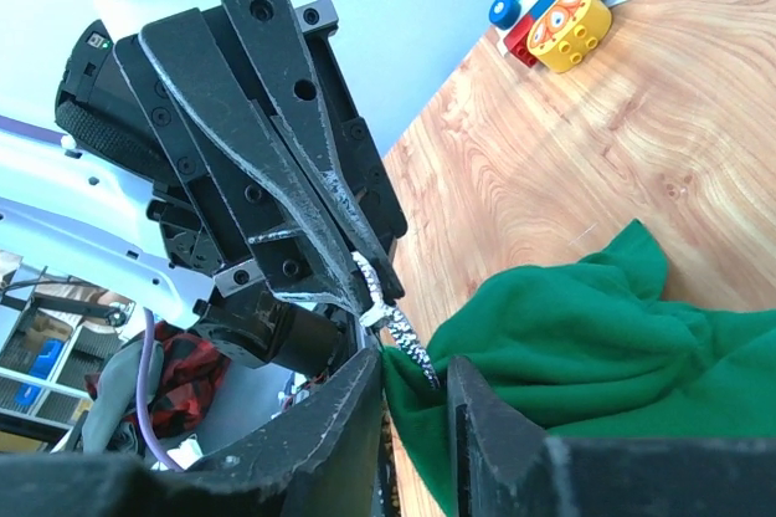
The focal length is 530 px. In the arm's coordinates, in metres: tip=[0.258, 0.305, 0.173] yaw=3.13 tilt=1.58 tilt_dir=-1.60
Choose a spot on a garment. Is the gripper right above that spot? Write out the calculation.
Garment: at (617, 363)
Going straight down, the gripper lands at: (689, 499)
Offset right in the image: about 0.012 m (measured parallel to the ground, though from here the point appears left of the landing spot)
Offset up in the image: about 0.038 m
Image right, in the arm's axes = (cos(yaw), sin(yaw)) = (cos(3.13), sin(3.13)) = (-1.000, 0.012)
Image up, in the arm's axes = (-sin(yaw), cos(yaw)) = (-0.012, -1.000)
Move = offset right * image right + offset up * image up = 0.012 * (-1.000, 0.012) + 0.038 * (-0.012, -1.000) = (-0.012, -0.038) m
New position = tip + move = (0.258, 0.305) + (-0.012, -0.038) = (0.246, 0.267) m
Distance to move = sqrt((-0.012)^2 + (-0.038)^2) = 0.040 m
Lined up (within 0.02 m)? 0.040 >= 0.02, so no
